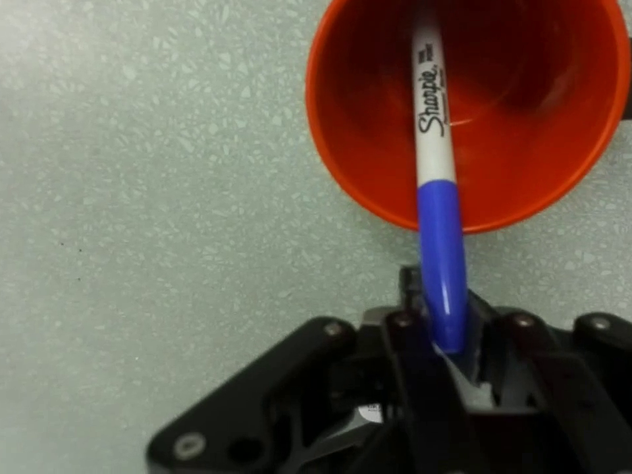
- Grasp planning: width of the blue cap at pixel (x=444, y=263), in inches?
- 0.5 inches
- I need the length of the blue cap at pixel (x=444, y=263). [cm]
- 5.6 centimetres
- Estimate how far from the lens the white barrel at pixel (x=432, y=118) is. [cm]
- 16.8 centimetres
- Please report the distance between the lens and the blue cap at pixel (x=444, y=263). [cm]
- 15.0 centimetres
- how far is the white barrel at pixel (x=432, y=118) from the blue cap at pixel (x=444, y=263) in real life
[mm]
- 53 millimetres
